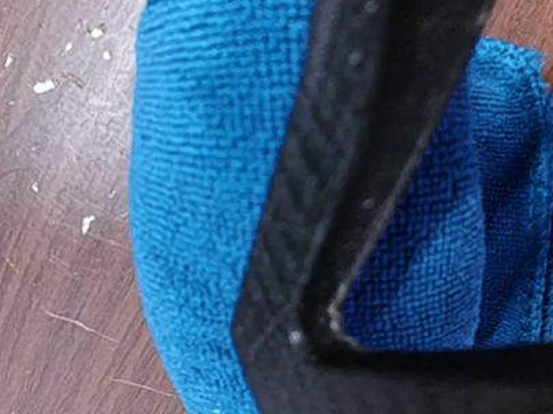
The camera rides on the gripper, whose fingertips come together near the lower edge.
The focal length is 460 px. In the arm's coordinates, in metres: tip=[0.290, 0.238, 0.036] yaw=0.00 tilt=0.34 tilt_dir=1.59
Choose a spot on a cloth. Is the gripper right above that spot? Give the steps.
Cloth: pixel (494, 142)
Spot straight below the gripper: (320, 411)
Error right in the image ≈ 0.039 m
Error up in the image ≈ 0.058 m
Image right, in the arm's axes = (cos(yaw), sin(yaw)) = (cos(0.00), sin(0.00)) = (1.000, 0.000)
Image up, in the arm's axes = (-sin(yaw), cos(yaw)) = (0.000, 1.000)
Move = error right × image right + error up × image up = 0.039 × (1.000, 0.000) + 0.058 × (0.000, 1.000) = (0.039, 0.058) m
New position = tip + move = (0.290, 0.238) + (0.039, 0.058) = (0.329, 0.296) m
Distance to move = √(0.039² + 0.058²) = 0.070 m
Lined up (within 0.02 m)? 0.070 ≥ 0.02, so no
